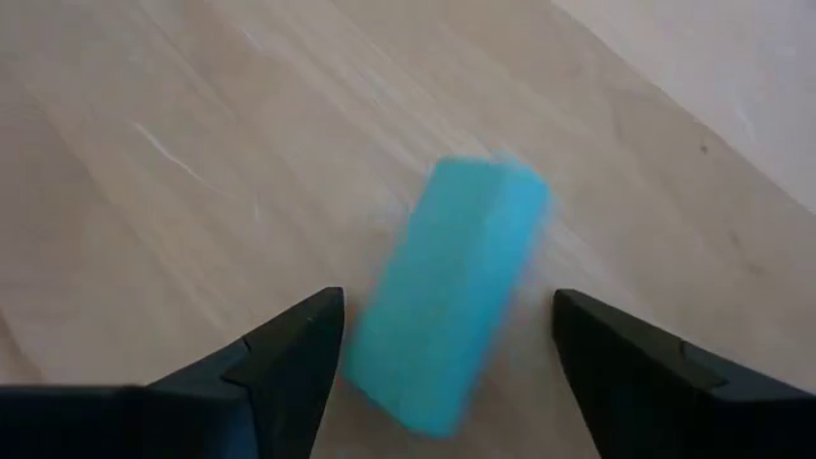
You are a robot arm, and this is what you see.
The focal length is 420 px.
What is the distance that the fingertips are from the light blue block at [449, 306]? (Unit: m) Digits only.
0.015
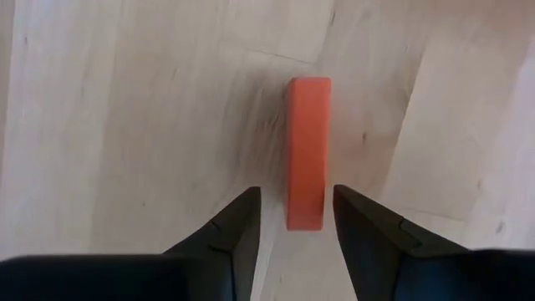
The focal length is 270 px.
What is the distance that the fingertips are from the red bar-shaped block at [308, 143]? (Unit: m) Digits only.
0.023
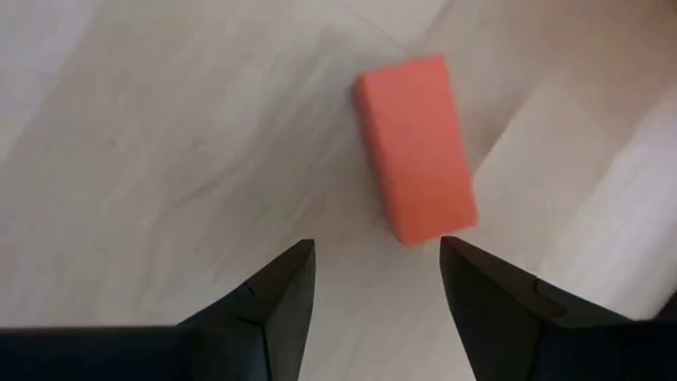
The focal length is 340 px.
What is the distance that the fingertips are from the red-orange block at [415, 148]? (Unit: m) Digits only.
0.035
